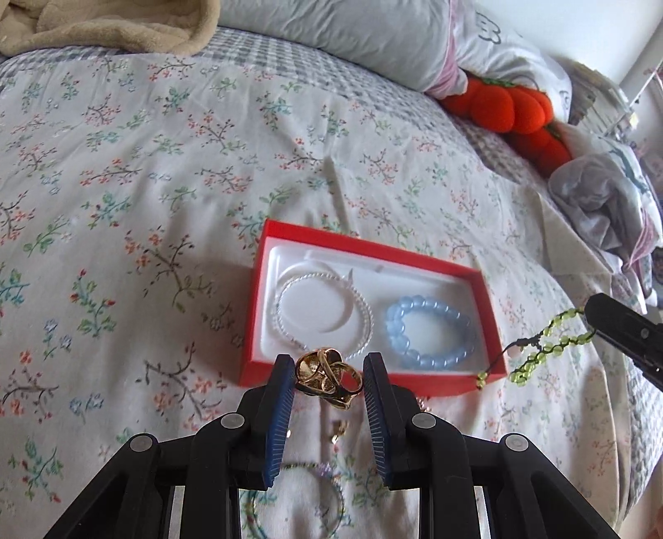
Query: Please give distance of the point at [119, 127] from the point at [286, 117].
Options: 0.211 m | 0.340 m
Result: 0.211 m
Query: How far back from the lens is the point at [119, 127]?
Options: 0.130 m | 0.262 m
Result: 0.262 m
Query: How much greater is the camera distance to the point at [289, 72] than to the point at [226, 340]?
Options: 0.314 m | 0.174 m | 1.022 m | 0.566 m
Result: 0.174 m
Query: Tell me how far into the scene the point at [451, 356] sits, measured from the camera.
Options: 0.138 m | 0.283 m | 0.197 m | 0.405 m
Result: 0.197 m
Query: What depth does the camera see the point at [354, 190] at?
Options: 0.188 m | 0.333 m
Result: 0.333 m
Query: The point at [286, 117] nearer to the lens than the point at [255, 483]?
Options: Yes | No
Result: No
Query: From the point at [289, 72], how far is the point at [354, 190]?
Options: 0.054 m | 0.109 m | 0.442 m | 0.220 m
Result: 0.220 m
